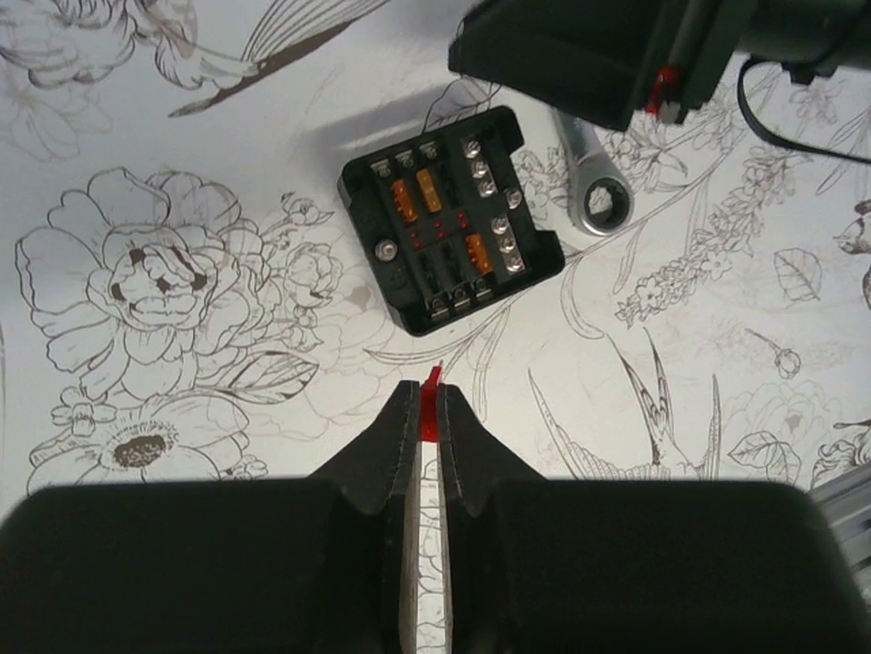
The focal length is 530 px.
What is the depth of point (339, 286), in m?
0.27
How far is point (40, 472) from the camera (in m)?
0.24
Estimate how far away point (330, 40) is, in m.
0.26
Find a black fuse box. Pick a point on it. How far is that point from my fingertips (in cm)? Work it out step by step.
Where the fingertips would meet: at (413, 393), depth ≈ 15.0 cm
Black fuse box: at (452, 241), depth ≈ 25.7 cm
Ahead = object depth − fingertip depth = 25.7 − 15.0 = 10.7 cm
Right of the fingertips ≈ 1.4 cm
Down from the fingertips ≈ -6.0 cm
Distance = √(ahead² + right² + down²) = √(10.7² + 1.4² + (-6.0)²) = 12.3 cm
